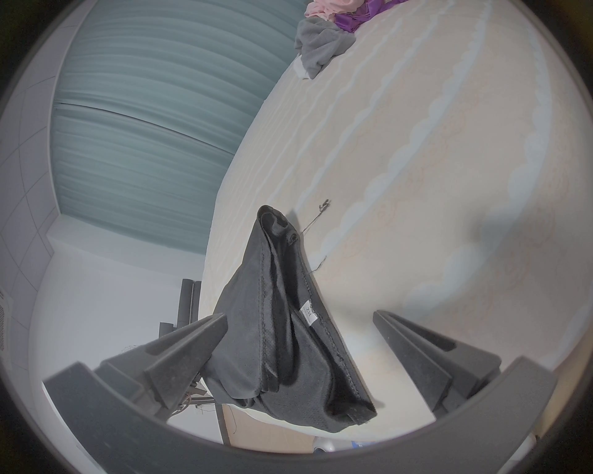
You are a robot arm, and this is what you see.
Work out how far the surface at (255, 190) is from the surface at (340, 271). Use centimeters. Answer: A straight line from the surface at (255, 190) to the surface at (340, 271) would be 27.7 cm long.
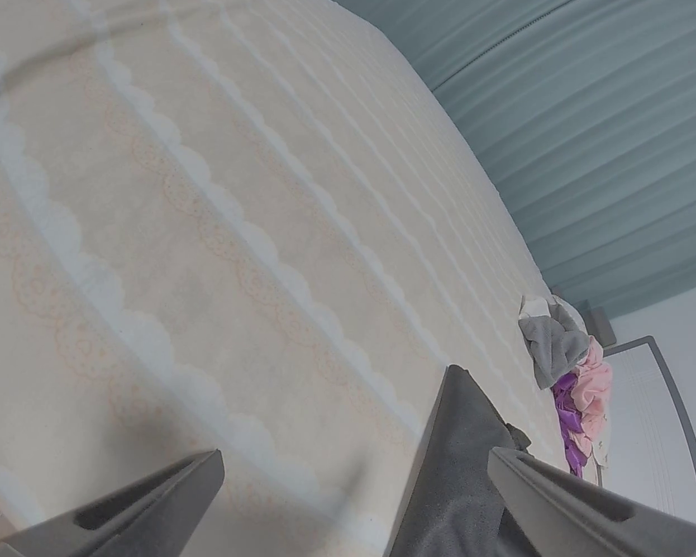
Work out how far the surface at (463, 106) is from the surface at (248, 547). Use centimeters. Answer: A straight line from the surface at (463, 106) to the surface at (248, 547) would be 170.4 cm long.
